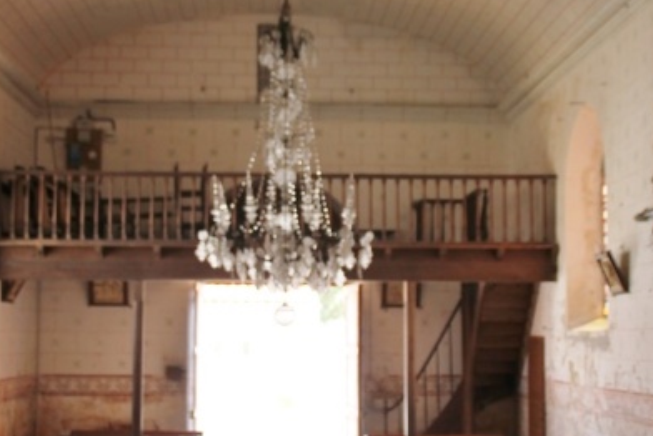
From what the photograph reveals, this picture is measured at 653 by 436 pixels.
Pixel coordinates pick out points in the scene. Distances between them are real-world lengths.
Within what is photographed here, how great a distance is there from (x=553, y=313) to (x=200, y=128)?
22.5 ft

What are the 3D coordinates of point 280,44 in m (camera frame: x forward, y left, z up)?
(12.03, 0.44, 1.67)

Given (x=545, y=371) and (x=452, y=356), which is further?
(x=452, y=356)

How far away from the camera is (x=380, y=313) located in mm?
20945

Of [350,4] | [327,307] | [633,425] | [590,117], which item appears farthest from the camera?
[327,307]

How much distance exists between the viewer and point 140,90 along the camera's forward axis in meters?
20.3

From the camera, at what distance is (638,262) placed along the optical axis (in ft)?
43.4

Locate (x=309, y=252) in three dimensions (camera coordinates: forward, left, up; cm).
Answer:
(1177, 16, -32)

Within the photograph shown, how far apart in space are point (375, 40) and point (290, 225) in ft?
30.6

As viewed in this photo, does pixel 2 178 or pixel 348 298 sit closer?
pixel 2 178

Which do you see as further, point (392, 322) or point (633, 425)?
point (392, 322)

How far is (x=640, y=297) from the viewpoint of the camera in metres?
13.2

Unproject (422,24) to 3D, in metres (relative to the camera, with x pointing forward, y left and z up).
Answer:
(19.64, -1.50, 3.04)

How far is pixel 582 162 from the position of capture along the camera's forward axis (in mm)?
16301

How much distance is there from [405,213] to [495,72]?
273cm

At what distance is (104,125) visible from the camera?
20.3 m

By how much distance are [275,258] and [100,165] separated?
29.5ft

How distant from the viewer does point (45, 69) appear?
19727mm

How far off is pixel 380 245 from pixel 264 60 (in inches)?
181

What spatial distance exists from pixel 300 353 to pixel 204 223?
12.6 metres

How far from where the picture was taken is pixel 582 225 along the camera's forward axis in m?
16.2

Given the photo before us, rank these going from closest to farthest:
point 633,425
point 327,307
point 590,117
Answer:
1. point 633,425
2. point 590,117
3. point 327,307

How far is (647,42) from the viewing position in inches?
511
